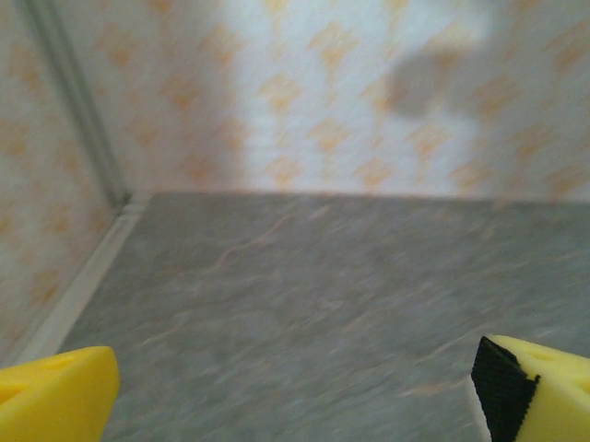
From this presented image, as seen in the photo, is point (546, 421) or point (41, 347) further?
point (41, 347)

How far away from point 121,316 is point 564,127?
2.043 ft

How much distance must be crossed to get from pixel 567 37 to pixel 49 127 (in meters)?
0.66

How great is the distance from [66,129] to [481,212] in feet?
2.04

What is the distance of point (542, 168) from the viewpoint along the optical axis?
20.91 inches

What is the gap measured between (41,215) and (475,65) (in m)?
0.60

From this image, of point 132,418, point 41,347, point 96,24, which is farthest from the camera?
point 96,24

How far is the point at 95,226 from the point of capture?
593 millimetres

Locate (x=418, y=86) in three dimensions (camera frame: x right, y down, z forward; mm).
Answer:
(169, -180, 477)

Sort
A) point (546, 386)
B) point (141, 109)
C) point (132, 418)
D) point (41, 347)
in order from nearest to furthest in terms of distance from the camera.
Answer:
point (546, 386) < point (132, 418) < point (41, 347) < point (141, 109)

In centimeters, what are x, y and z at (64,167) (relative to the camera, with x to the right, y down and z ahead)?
(-32.6, -7.9, 52.0)

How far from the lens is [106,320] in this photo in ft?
1.36

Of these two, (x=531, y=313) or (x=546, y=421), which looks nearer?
(x=546, y=421)

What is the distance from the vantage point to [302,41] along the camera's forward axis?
1.500 feet

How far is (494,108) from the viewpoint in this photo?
48.4 centimetres

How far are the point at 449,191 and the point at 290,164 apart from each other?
0.837 feet

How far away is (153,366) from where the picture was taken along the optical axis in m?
0.37

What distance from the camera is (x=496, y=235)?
0.50 m

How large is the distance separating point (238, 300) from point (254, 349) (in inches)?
2.68

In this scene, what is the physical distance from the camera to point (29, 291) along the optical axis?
0.47m

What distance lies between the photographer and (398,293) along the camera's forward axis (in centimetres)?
43.1

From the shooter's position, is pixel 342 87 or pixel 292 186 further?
pixel 292 186

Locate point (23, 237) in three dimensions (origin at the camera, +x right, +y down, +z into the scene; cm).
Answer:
(-33.7, 1.9, 45.3)
